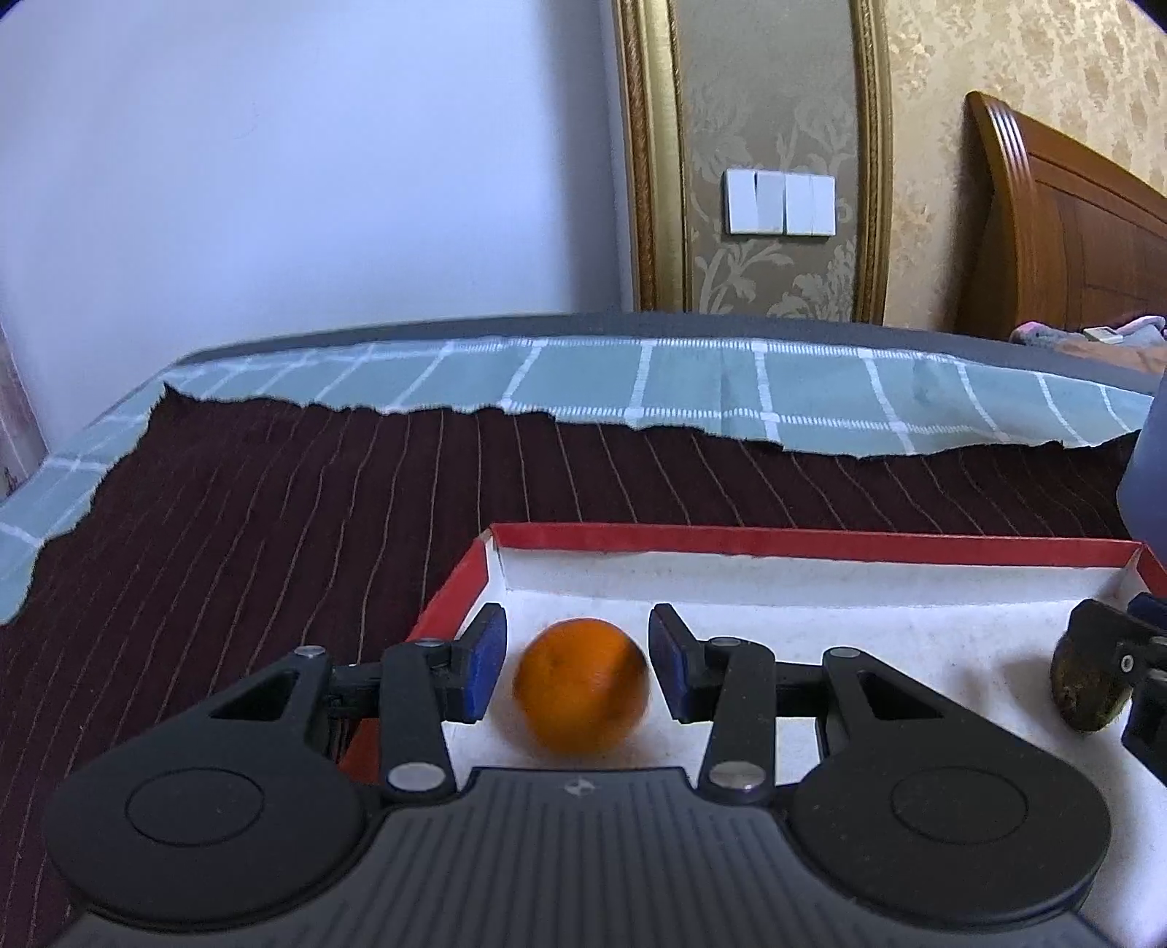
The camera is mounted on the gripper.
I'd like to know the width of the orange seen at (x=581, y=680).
37 mm
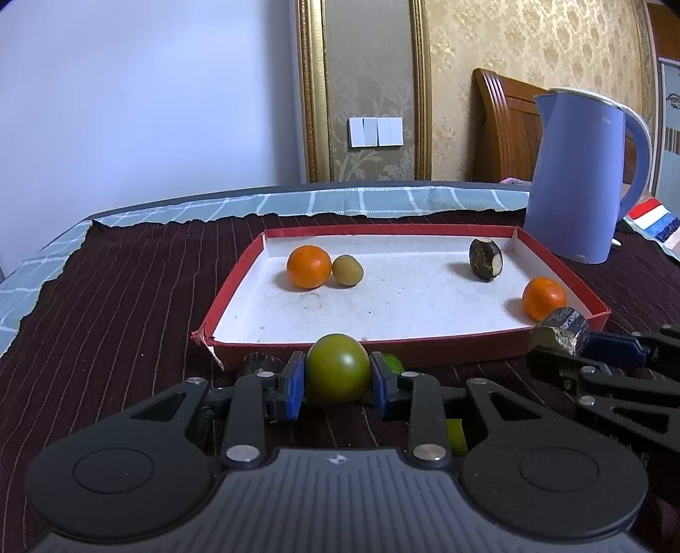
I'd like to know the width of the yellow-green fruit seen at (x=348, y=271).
30 mm
